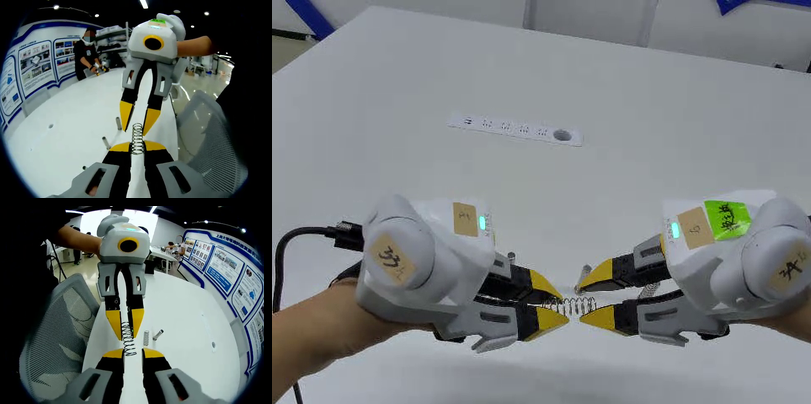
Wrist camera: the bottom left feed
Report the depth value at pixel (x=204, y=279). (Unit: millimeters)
around 1946mm

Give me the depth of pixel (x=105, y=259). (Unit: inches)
around 4.6in

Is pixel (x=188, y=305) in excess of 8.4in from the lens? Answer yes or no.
yes

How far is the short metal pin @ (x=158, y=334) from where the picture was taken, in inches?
around 10.1in

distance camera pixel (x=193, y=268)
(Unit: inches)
around 98.4in

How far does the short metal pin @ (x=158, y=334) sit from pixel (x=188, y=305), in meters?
around 0.352m

